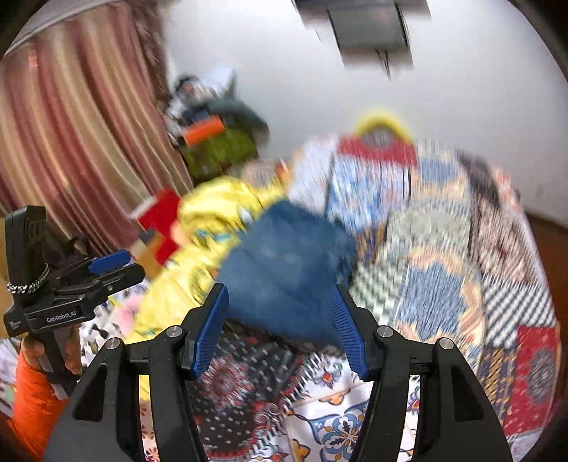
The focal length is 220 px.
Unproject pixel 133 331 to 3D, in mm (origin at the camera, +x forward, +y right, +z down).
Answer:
(415, -352, 237)

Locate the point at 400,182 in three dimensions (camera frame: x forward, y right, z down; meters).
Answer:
(0.486, 0.317, -0.134)

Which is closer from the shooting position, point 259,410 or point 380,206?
point 259,410

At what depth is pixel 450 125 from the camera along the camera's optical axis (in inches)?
33.15

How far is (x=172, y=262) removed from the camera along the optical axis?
0.555 m

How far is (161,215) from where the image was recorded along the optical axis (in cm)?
101.1

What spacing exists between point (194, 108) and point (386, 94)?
1.248m

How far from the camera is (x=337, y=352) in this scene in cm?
26.9

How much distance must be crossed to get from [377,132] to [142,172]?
1.714m

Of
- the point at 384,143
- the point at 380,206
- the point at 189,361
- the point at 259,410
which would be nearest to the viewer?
the point at 189,361

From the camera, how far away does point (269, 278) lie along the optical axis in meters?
0.326

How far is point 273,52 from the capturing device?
1065mm

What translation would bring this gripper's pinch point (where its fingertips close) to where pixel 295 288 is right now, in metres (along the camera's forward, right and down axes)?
(0.168, 0.025, 0.037)

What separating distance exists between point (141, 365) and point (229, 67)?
71.31 inches

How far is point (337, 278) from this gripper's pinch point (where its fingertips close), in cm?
17.8

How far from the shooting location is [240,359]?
31.0 cm

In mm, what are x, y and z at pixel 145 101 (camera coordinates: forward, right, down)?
(1255, -1034, -1047)

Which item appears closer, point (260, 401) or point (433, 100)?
point (260, 401)

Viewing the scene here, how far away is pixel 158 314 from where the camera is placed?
423 mm

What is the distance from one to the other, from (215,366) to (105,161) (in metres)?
1.596

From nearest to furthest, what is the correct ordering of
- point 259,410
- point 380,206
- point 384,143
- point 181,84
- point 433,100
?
point 259,410 < point 380,206 < point 384,143 < point 433,100 < point 181,84

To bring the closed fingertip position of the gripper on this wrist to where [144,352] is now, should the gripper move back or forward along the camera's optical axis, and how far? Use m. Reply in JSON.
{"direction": "back", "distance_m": 0.065}

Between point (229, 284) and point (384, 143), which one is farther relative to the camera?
point (384, 143)

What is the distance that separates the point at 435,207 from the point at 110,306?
3.594ft

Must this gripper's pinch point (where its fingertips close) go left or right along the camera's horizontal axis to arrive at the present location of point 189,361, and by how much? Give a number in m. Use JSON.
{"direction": "left", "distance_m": 0.032}

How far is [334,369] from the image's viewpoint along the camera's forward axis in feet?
0.825

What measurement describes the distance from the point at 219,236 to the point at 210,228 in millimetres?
39
